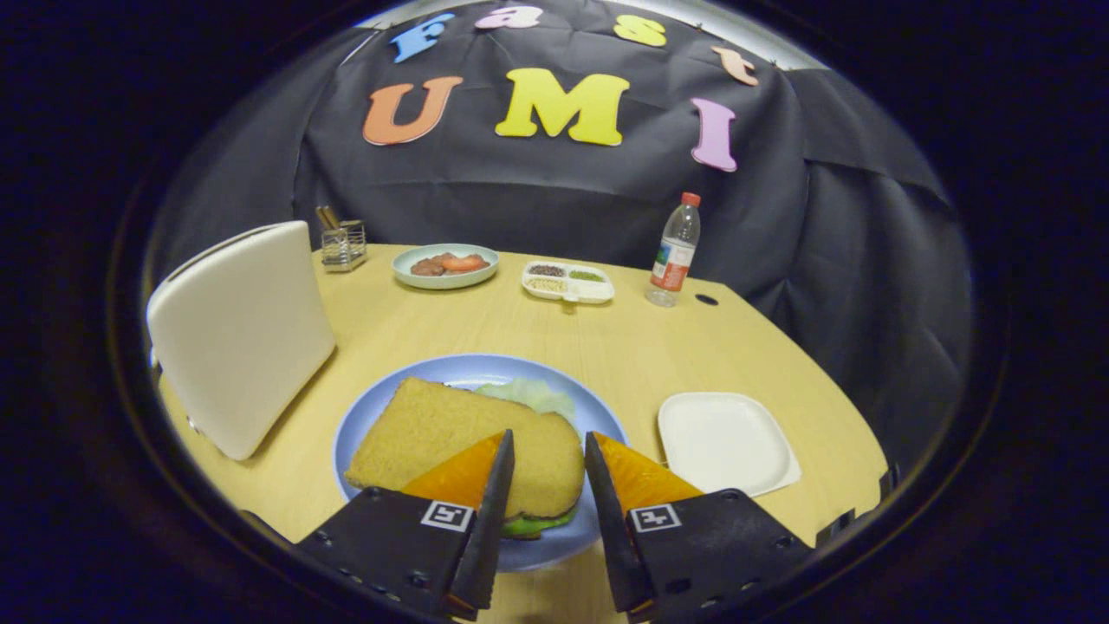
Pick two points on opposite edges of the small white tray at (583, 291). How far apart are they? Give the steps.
Real size ≈ 16.7 cm
Edges: (522, 277), (614, 288)
Size in the image = √((614 − 522)² + (288 − 277)²) = 93 px
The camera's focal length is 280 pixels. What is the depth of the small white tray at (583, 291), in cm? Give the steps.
Depth = focal length × real size / size in the image = 280 × 16.7 / 93 = 50.3 cm
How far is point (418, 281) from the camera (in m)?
0.398
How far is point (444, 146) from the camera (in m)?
0.602
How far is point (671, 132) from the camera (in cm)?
60.7
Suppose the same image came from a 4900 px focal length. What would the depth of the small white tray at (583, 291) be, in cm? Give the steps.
Depth = focal length × real size / size in the image = 4900 × 16.7 / 93 = 879.9 cm
